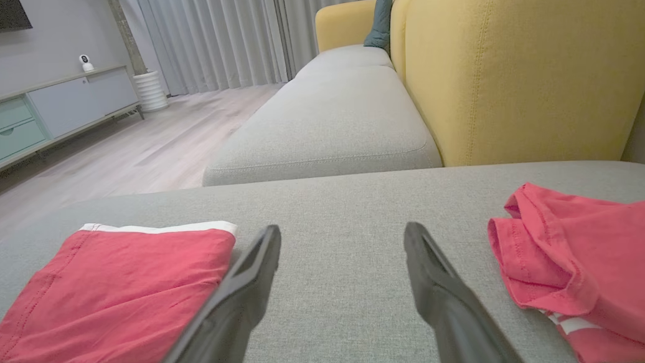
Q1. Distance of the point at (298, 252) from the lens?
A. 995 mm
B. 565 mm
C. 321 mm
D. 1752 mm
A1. C

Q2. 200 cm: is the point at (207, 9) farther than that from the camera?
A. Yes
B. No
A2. A

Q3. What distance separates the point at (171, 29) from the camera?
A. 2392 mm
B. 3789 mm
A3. B

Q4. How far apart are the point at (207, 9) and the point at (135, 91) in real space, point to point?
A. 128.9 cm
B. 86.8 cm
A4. A

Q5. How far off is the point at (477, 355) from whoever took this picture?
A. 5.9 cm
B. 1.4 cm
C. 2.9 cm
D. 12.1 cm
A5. A

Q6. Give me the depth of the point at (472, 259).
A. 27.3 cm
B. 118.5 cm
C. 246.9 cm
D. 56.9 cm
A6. A

